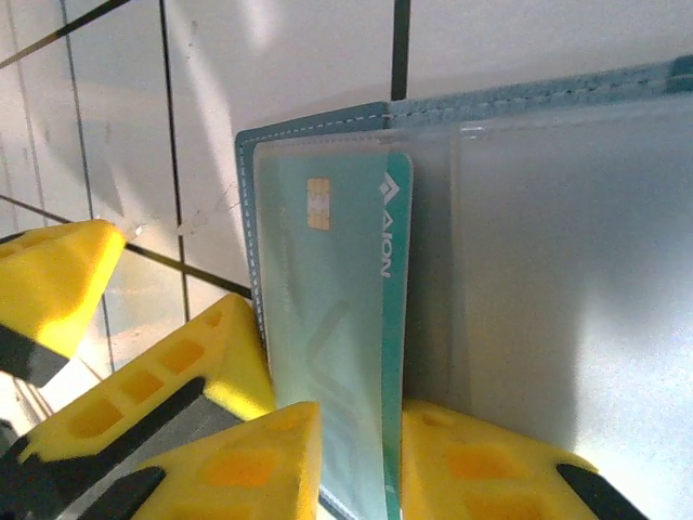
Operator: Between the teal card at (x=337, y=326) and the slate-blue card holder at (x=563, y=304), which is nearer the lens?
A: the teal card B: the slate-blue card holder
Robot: B
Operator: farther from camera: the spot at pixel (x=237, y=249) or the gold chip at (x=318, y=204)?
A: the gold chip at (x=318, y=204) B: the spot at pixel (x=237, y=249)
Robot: B
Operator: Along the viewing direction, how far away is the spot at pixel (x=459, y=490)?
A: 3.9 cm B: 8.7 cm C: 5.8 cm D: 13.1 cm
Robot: C
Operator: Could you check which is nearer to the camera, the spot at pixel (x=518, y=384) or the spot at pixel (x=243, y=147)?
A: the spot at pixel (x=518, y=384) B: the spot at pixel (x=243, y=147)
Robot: A
